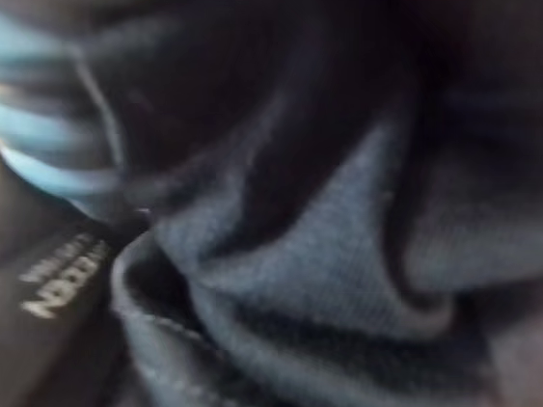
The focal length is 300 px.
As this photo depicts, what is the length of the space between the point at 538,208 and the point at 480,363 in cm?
3.3

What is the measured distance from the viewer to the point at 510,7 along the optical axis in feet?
0.189

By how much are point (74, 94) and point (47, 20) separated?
0.52 inches

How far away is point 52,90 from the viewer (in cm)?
6.4

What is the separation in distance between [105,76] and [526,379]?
105 millimetres

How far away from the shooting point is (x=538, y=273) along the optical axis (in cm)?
5.9

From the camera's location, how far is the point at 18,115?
6.8cm

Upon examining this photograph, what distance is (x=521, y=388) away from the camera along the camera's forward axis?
61 millimetres

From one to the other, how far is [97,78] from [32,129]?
23mm

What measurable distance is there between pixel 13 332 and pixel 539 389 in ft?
0.360

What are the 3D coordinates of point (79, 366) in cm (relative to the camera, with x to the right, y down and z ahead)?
(-4.2, 3.6, 6.3)

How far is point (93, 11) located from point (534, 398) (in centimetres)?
11.0

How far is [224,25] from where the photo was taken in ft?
0.149

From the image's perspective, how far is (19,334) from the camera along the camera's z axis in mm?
62

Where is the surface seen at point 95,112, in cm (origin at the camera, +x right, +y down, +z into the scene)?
(-3.8, -2.0, 6.6)

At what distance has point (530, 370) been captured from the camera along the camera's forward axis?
0.199ft

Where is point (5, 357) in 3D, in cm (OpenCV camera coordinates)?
(-5.4, 3.1, 5.8)

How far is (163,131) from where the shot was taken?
6.3 cm
